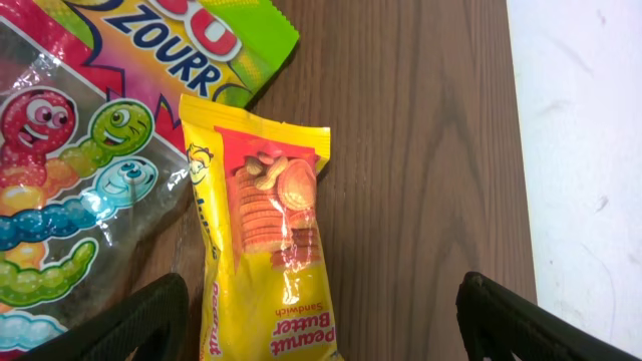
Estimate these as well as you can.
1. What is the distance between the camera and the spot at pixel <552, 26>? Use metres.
0.283 m
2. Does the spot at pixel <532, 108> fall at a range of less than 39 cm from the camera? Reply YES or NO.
YES
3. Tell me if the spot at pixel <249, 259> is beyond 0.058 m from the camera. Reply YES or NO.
YES
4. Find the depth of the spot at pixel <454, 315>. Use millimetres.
199 mm
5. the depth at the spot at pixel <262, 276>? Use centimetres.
10.7 cm
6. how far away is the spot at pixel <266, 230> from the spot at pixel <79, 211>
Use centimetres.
5.5 cm
